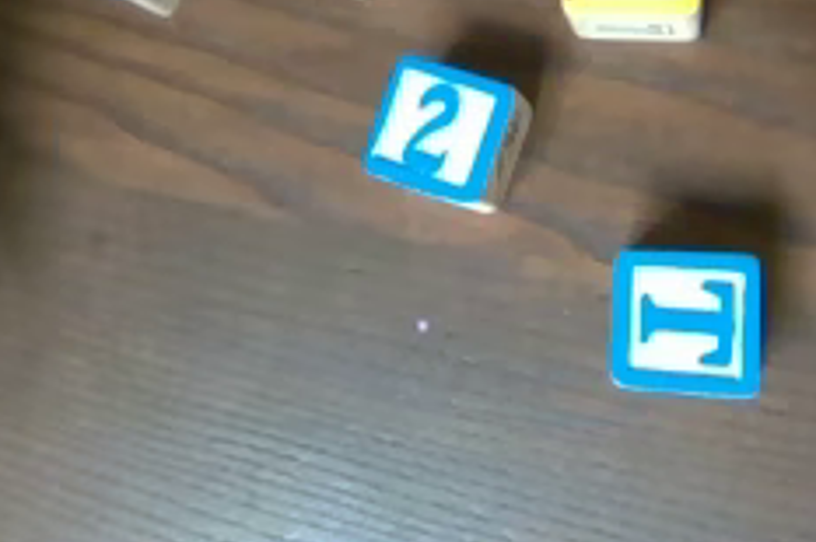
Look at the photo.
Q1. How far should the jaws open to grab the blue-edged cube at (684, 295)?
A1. 30 mm

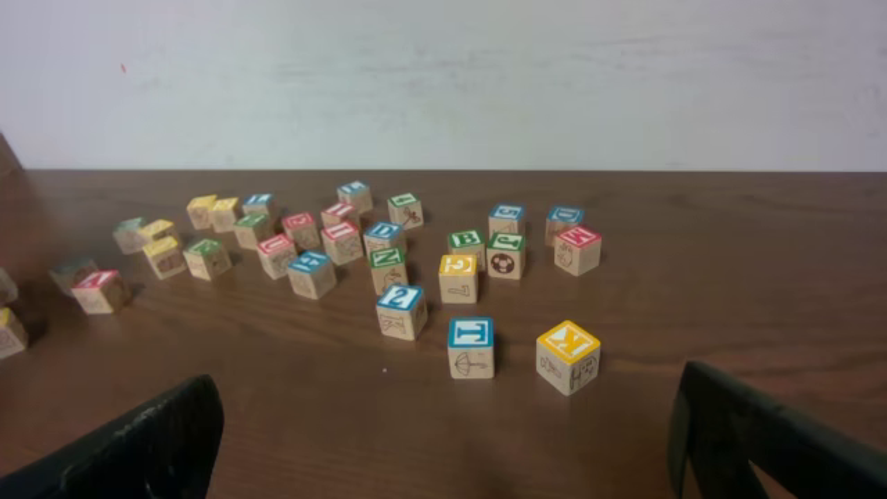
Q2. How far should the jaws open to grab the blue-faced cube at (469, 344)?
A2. 29 mm

